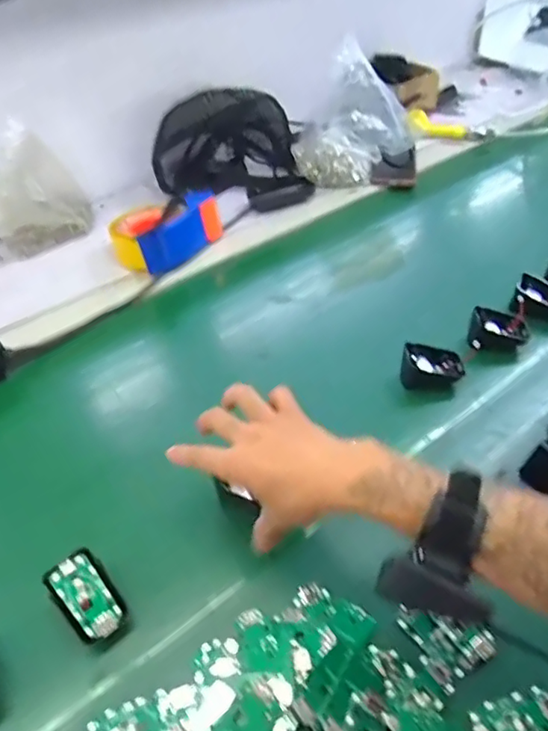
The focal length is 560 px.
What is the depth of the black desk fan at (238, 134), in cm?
91.8
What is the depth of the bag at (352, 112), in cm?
89.6
